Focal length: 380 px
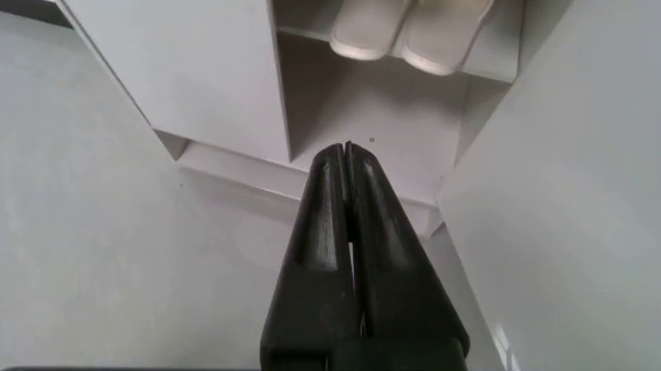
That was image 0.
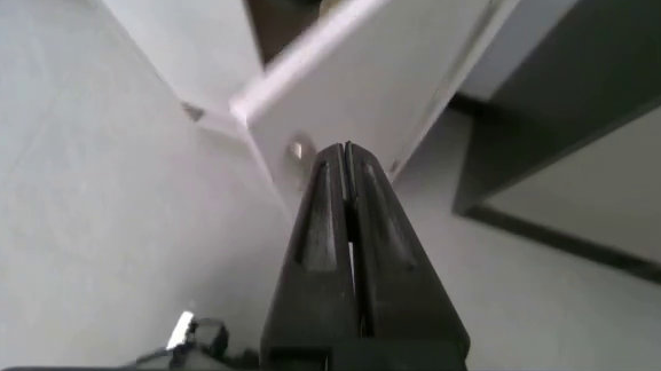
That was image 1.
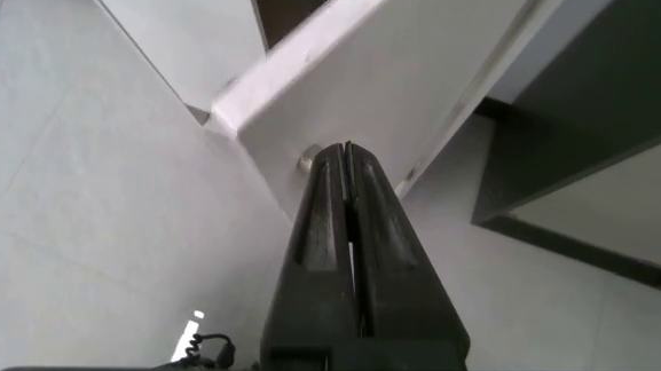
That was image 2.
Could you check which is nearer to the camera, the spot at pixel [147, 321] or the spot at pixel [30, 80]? The spot at pixel [147, 321].
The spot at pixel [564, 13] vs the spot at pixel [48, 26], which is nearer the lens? The spot at pixel [564, 13].
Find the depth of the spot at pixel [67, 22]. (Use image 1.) Approx. 1.115 m.
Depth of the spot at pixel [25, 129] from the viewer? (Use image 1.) Approx. 1.036 m.
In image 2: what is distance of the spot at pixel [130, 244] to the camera Approx. 0.940 m.
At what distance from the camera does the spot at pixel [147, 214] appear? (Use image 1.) Approx. 0.977 m.
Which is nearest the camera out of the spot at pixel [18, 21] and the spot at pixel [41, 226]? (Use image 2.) The spot at pixel [41, 226].
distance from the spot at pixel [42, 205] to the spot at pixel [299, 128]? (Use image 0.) Approx. 0.594 m.
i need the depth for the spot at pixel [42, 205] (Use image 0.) Approx. 0.789 m.
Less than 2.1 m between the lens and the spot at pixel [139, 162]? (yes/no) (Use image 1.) Yes.
